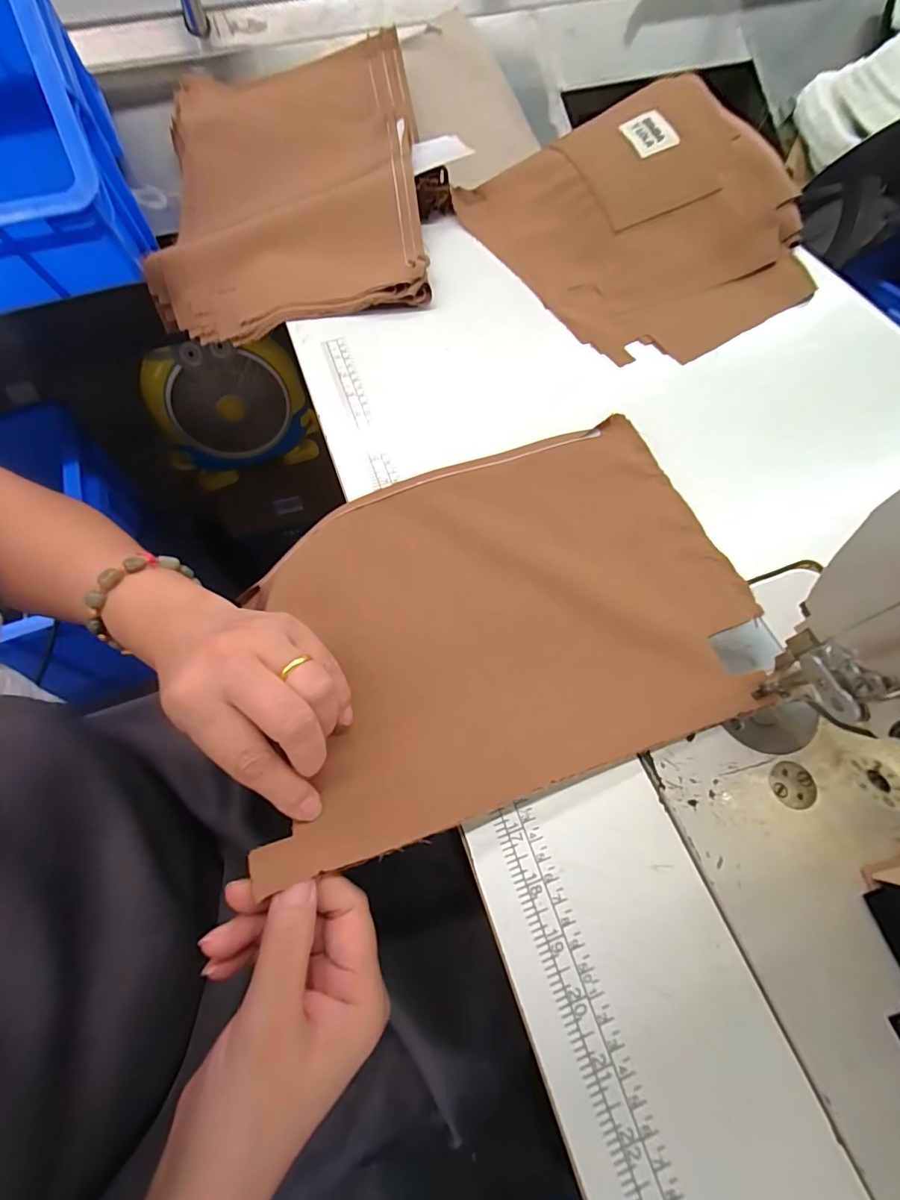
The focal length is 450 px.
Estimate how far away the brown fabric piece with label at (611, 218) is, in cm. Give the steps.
Edges: (533, 293), (782, 159)
Real span ≈ 28.6 cm
Span in the image = √((782 − 533)² + (293 − 159)²) = 283 px
Depth = focal length × real span ÷ span in the image = 450 × 28.6 ÷ 283 = 45.5 cm
